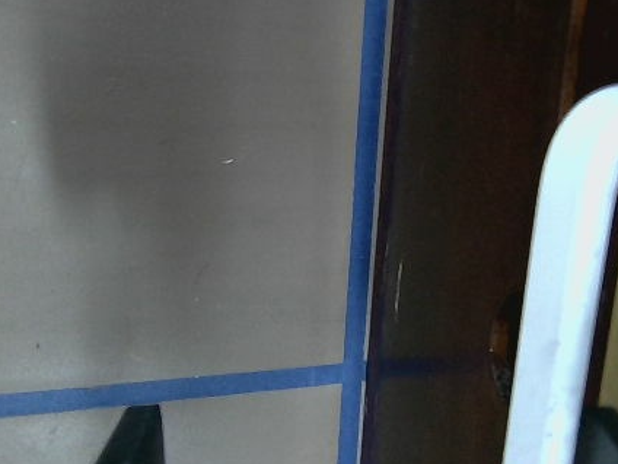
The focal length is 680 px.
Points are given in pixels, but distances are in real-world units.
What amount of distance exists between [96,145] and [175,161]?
30 mm

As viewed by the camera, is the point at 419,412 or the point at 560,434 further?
the point at 419,412

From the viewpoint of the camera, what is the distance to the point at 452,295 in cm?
25.2

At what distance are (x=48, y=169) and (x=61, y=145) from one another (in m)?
0.011

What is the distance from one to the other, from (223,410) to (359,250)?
9.1 cm

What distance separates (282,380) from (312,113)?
11.7 cm

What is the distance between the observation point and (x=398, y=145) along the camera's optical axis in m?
0.270

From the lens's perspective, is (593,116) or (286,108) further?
(286,108)

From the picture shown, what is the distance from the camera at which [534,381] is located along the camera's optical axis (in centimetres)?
14.4

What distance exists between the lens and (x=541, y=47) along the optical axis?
0.204 meters

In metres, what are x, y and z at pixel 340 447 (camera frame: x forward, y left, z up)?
(0.315, -0.014, -0.099)

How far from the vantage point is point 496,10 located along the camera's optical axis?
21.8cm

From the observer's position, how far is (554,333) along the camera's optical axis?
139 mm

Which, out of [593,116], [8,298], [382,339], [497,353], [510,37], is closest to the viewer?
[593,116]

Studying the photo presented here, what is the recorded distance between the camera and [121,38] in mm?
251

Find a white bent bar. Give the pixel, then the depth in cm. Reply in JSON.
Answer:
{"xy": [566, 334], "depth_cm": 13.8}

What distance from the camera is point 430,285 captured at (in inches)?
10.32

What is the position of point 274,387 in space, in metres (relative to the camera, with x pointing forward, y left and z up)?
(0.300, 0.015, -0.068)
